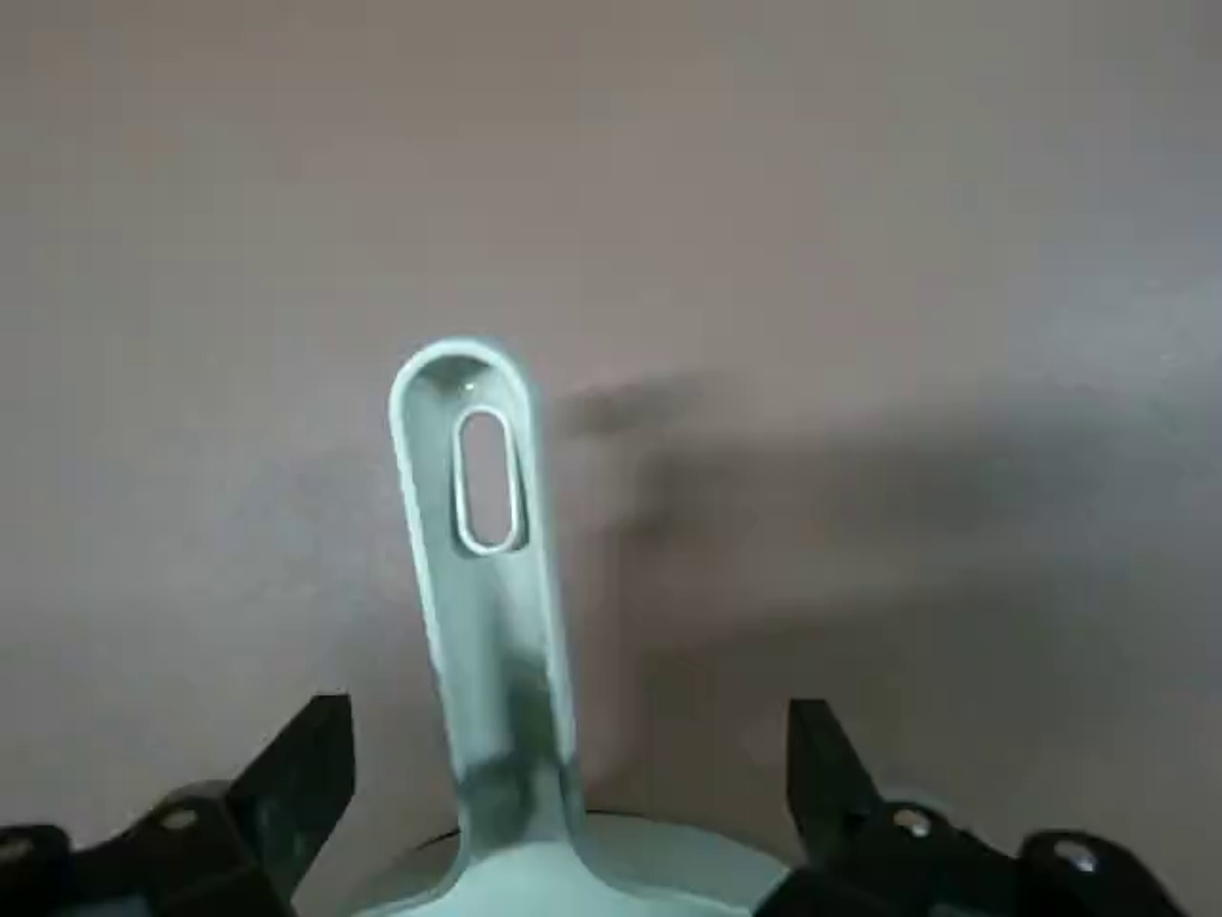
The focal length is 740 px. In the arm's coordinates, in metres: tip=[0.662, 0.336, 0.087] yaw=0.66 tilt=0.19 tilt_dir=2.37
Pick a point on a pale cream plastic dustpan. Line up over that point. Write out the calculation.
Pale cream plastic dustpan: at (537, 858)
Where the gripper would land: (601, 638)
Gap right in the picture: about -0.011 m
Gap up in the picture: about -0.041 m
Picture right, in the arm's axes = (cos(yaw), sin(yaw)) = (cos(0.66), sin(0.66)) = (0.790, 0.613)
Picture up, in the arm's axes = (-sin(yaw), cos(yaw)) = (-0.613, 0.790)
Move = gap right * picture right + gap up * picture up = -0.011 * (0.790, 0.613) + (-0.041) * (-0.613, 0.790) = (0.016, -0.039) m
New position = tip + move = (0.662, 0.336) + (0.016, -0.039) = (0.678, 0.297) m
Distance to move = sqrt(0.016^2 + (-0.039)^2) = 0.042 m
Lined up already (within 0.02 m)? 0.042 >= 0.02, so no
